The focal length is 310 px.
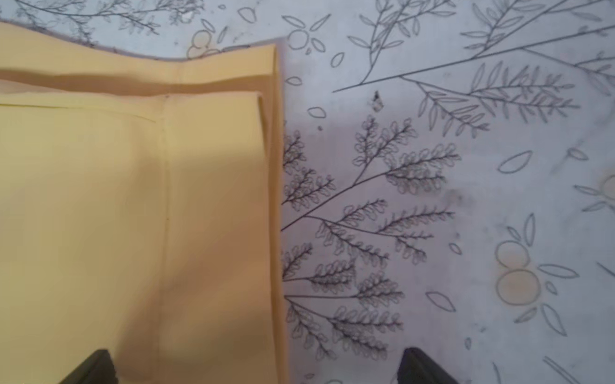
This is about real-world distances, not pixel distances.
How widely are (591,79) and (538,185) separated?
37mm

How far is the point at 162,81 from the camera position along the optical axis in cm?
12.4

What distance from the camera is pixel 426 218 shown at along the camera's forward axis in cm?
12.0

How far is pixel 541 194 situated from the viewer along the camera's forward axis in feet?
0.393

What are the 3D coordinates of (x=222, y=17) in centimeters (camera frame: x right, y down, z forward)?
(-3.7, -6.9, 12.9)

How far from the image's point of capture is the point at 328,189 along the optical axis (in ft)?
0.401

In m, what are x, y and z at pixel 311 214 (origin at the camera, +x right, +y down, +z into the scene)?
(0.001, 0.008, 0.122)

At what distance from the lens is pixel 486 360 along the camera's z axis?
0.116 metres

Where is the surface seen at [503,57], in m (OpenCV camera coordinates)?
(0.068, -0.045, 0.123)

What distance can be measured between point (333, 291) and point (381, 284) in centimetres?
1.7

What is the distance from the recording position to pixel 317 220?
4.79 inches

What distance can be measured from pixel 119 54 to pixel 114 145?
43 millimetres

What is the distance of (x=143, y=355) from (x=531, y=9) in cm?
18.5

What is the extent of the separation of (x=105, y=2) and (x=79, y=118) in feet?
0.185

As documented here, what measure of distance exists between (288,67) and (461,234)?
0.282ft

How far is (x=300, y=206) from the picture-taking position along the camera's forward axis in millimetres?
122

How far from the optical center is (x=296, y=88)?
125 mm

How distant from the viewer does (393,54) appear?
12.5 cm
